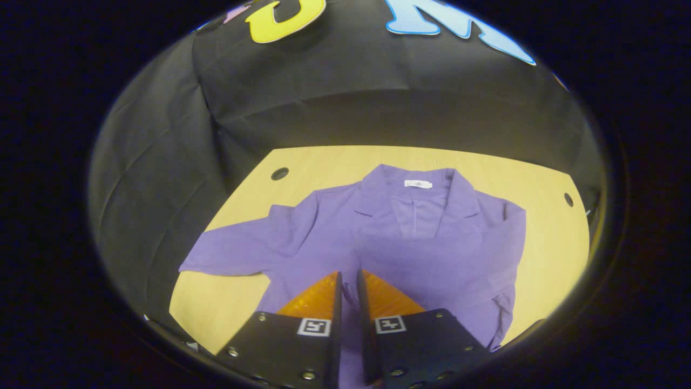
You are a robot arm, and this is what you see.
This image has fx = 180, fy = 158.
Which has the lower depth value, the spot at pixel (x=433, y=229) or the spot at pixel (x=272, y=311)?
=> spot at pixel (x=272, y=311)
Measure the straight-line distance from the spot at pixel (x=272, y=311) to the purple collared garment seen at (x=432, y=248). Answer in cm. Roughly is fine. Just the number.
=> 26
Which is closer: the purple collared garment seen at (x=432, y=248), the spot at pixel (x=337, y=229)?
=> purple collared garment seen at (x=432, y=248)
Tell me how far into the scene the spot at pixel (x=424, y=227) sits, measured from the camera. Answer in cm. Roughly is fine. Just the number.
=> 26
